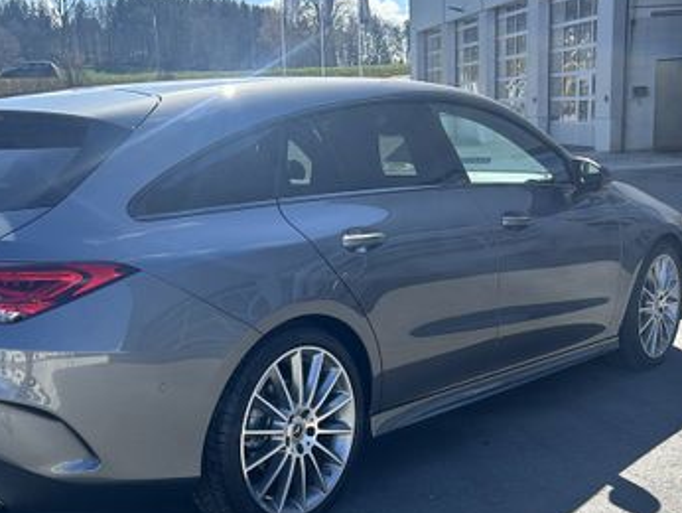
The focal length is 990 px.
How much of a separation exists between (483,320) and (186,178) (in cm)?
163

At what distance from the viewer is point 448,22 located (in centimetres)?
3729

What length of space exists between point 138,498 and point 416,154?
6.37ft

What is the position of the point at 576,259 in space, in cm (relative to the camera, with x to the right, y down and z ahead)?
(114, 2, 492)

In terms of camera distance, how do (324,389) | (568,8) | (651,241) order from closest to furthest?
(324,389), (651,241), (568,8)

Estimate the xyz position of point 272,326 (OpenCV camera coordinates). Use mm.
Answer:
(-234, 241, 3384)

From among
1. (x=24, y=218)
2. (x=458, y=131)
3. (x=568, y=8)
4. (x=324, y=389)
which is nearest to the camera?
(x=24, y=218)

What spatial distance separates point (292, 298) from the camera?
11.3ft

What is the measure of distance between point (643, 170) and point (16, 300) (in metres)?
17.9

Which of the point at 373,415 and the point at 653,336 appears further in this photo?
the point at 653,336

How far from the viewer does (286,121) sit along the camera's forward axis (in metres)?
3.82

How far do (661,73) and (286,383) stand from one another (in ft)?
74.5

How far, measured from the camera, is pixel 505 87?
105 ft

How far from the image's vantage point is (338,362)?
3698 mm

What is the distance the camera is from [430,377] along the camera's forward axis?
4.17m

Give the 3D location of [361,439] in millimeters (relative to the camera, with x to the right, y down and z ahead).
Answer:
(81, 718, 3876)

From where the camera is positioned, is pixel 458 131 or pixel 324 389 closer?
pixel 324 389

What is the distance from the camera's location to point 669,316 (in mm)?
5766

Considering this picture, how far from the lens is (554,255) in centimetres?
478

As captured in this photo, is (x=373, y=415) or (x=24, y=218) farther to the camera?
(x=373, y=415)

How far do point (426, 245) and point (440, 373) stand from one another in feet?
1.85

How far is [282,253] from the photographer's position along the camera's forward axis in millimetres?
3471

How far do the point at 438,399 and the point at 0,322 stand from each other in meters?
2.02
